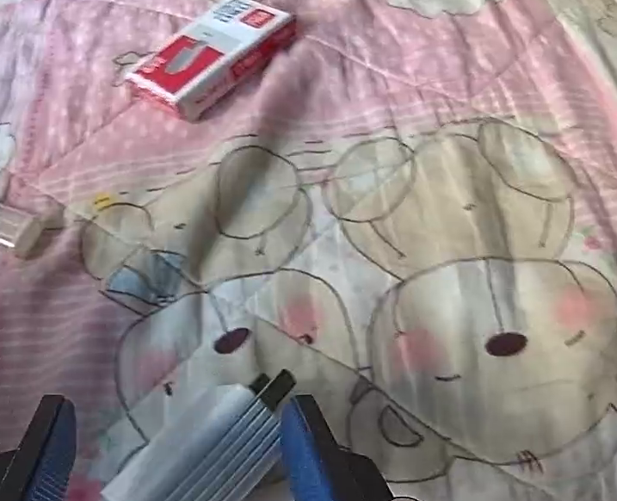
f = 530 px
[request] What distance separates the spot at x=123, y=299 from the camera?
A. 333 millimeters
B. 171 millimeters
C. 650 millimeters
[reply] B
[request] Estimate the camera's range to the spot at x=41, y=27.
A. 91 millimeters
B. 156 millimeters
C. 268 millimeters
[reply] C
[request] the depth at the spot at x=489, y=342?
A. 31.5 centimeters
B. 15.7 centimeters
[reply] B
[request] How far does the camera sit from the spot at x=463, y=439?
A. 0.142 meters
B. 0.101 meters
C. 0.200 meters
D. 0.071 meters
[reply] A
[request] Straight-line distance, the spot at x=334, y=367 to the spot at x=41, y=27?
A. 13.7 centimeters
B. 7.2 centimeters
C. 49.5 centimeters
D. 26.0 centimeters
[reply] D
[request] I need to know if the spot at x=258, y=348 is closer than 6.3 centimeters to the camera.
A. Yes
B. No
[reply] B
